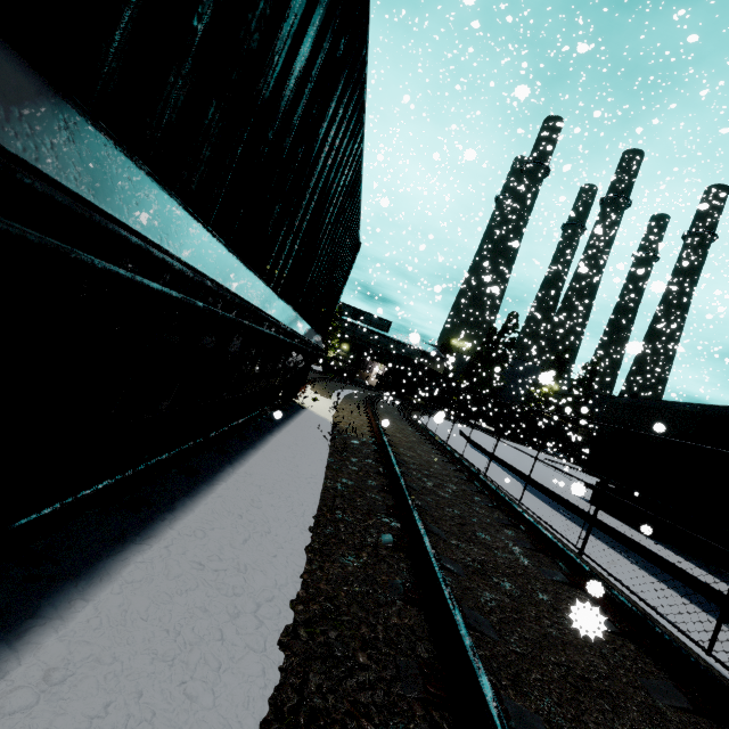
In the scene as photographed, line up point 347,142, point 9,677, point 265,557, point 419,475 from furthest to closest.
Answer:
1. point 419,475
2. point 347,142
3. point 265,557
4. point 9,677

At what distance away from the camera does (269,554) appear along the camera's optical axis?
2.42 m

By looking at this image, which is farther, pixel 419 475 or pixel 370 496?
pixel 419 475

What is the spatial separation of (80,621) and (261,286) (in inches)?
81.8

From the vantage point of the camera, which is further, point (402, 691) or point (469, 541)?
point (469, 541)

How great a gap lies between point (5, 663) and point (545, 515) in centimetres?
873

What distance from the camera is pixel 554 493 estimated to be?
11.4 m

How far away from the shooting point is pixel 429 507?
4746 mm

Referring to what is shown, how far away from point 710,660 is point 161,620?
531 cm

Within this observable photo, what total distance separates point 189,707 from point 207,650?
0.78ft

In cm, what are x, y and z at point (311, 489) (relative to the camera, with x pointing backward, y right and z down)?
(-390, -57, 134)

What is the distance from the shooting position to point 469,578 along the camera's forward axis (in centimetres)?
316

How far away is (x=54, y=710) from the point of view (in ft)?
3.66

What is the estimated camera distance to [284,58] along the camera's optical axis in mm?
1998

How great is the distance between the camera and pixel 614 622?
3.25m

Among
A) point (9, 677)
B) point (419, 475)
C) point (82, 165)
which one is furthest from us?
point (419, 475)

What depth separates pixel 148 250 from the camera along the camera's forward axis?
44.0 inches

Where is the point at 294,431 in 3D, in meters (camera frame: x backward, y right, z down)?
(-5.91, -1.14, 1.08)

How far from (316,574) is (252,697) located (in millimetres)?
1006

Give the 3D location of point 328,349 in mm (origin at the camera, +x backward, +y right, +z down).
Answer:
(-48469, -4771, -2045)

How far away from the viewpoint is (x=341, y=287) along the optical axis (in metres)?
8.47

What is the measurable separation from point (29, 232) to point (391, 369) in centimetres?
3833

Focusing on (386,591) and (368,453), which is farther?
(368,453)
